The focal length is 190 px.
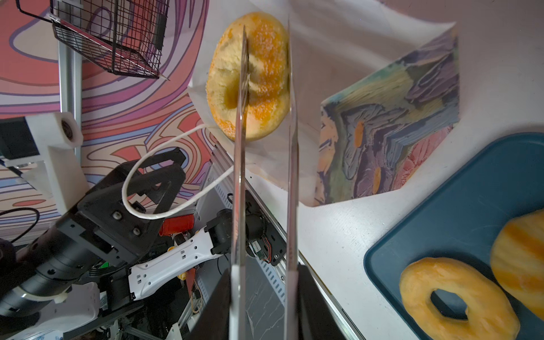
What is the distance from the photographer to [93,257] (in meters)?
0.19

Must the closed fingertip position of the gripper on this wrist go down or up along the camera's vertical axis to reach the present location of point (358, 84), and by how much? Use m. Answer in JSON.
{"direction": "up", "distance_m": 0.089}

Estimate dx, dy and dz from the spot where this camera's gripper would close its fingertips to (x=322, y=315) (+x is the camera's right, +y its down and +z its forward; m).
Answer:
(0.020, -0.004, -0.030)

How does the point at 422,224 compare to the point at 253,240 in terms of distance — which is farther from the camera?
the point at 253,240

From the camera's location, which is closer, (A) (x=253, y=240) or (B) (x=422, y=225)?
(B) (x=422, y=225)

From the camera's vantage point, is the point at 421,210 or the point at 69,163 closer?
the point at 69,163

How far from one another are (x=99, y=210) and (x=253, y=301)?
50.7 cm

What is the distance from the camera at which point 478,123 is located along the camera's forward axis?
0.788ft

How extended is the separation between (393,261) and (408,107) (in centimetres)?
27.2

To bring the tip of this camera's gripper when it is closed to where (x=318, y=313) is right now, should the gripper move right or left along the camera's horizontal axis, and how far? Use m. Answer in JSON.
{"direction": "right", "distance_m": 0.019}

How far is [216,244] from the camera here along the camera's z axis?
415 millimetres

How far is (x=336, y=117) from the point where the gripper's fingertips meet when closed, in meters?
0.09

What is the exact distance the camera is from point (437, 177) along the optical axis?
0.27m

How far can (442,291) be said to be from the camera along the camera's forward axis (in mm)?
262

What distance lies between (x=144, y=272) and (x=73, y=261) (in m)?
0.26

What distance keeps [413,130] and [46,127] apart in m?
0.32

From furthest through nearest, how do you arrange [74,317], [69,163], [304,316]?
[74,317]
[69,163]
[304,316]

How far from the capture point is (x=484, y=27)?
0.772 ft

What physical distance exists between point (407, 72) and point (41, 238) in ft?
1.05

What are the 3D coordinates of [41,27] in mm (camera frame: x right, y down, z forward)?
(-364, -218, 312)

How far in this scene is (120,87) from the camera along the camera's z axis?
0.42 m

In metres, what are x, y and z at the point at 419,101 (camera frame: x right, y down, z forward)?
(0.104, -0.042, 0.127)

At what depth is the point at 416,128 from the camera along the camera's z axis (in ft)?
0.60

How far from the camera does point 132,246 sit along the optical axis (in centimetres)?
17.0

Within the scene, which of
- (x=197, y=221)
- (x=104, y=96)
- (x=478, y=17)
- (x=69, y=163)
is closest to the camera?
(x=69, y=163)

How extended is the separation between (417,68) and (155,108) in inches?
21.43

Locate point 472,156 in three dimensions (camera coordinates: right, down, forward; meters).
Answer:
(0.269, -0.016, 0.244)
